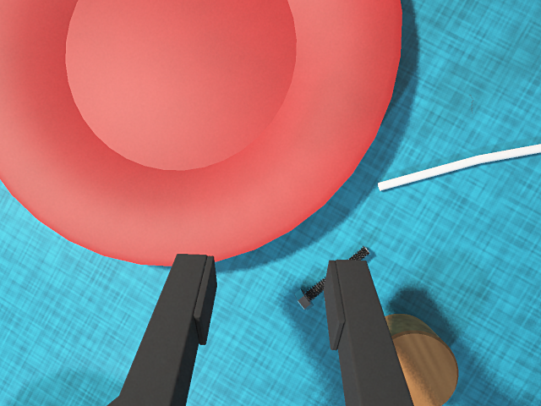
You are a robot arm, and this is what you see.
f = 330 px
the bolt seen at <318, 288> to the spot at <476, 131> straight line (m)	0.095
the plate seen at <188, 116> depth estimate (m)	0.149
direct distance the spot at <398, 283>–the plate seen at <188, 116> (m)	0.118
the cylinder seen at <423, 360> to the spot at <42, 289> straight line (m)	0.171
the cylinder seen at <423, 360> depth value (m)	0.125
